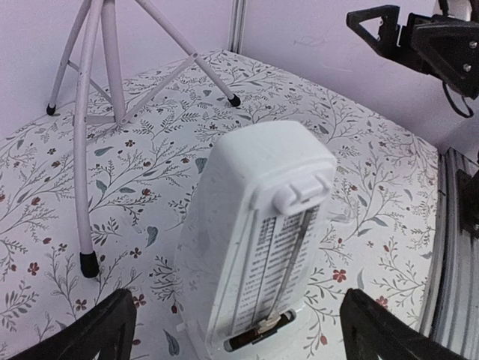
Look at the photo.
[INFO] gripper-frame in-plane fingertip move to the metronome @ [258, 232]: 0.7 centimetres right, then 3.4 centimetres up.
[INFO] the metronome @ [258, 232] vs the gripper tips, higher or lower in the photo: Higher.
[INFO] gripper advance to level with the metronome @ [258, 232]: 0.6 centimetres.
